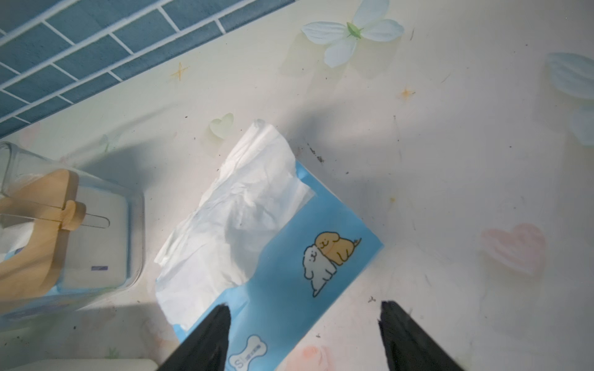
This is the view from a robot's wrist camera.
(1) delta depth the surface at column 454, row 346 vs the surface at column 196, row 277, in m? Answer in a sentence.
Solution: Behind the surface at column 196, row 277, at a greater camera distance, sits the surface at column 454, row 346, by 0.027 meters.
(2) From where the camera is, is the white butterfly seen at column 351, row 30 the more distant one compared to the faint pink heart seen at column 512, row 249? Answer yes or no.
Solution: yes
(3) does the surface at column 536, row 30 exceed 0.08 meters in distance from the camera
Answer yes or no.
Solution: yes
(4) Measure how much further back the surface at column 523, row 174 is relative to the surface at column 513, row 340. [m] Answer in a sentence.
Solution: The depth of the surface at column 523, row 174 exceeds that of the surface at column 513, row 340 by 0.025 meters.
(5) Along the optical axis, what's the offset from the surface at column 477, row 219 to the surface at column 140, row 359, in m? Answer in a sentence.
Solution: Measured from the camera, the surface at column 140, row 359 sits behind the surface at column 477, row 219 by 0.043 meters.
